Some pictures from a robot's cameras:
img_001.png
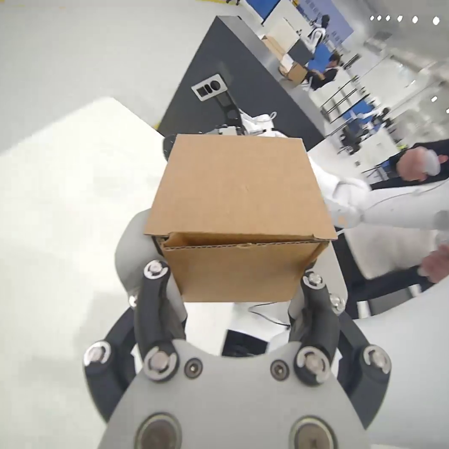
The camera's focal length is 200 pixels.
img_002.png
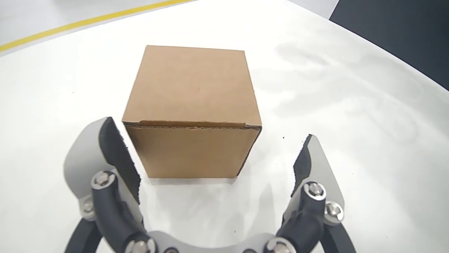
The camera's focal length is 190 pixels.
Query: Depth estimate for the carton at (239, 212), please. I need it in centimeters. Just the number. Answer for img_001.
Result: 9.5
